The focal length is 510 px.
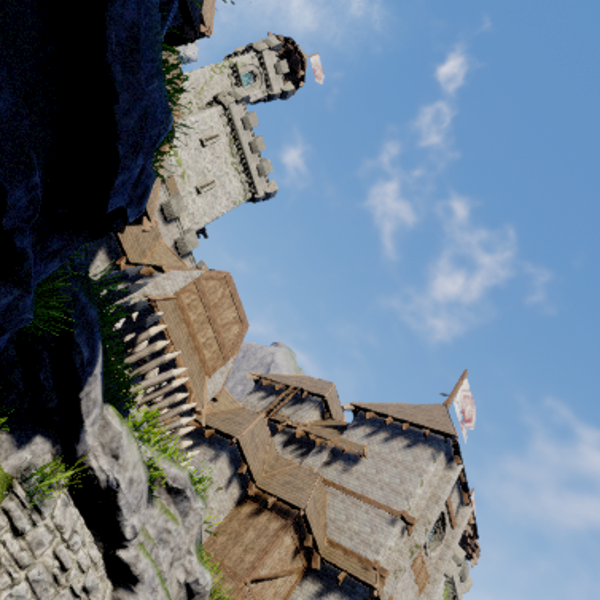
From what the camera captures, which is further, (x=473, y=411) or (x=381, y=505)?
(x=473, y=411)

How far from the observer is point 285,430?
34.1m

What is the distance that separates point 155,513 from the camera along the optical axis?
12.6m

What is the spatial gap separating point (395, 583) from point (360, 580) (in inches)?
96.2

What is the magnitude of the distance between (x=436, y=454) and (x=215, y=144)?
32.9 m

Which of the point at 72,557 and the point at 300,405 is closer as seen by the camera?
the point at 72,557

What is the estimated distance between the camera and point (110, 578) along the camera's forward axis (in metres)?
11.8

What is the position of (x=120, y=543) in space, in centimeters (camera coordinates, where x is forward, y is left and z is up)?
(1154, 377, -496)

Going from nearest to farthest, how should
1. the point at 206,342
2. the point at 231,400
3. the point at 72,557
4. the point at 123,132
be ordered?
the point at 123,132, the point at 72,557, the point at 206,342, the point at 231,400

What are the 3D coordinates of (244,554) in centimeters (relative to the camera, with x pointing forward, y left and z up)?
(2391, 242, -1064)

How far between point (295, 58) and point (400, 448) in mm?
49040

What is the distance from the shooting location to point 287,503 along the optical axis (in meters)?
25.1

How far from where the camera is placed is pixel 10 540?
9.25m

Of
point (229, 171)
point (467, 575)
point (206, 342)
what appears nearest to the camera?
point (206, 342)

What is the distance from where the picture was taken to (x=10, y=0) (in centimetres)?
286

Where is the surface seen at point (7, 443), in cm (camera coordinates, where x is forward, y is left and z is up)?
(912, 502, -237)

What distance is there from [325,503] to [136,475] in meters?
19.1

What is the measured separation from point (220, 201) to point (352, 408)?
24.5 meters

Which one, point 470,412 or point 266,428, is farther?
point 470,412

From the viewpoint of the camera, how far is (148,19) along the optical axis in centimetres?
355

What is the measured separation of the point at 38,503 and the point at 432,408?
29286 millimetres

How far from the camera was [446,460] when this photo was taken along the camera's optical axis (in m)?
30.3

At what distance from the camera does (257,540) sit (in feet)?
79.8
